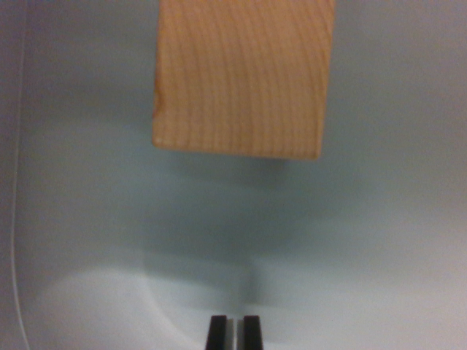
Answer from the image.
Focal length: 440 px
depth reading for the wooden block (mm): 113
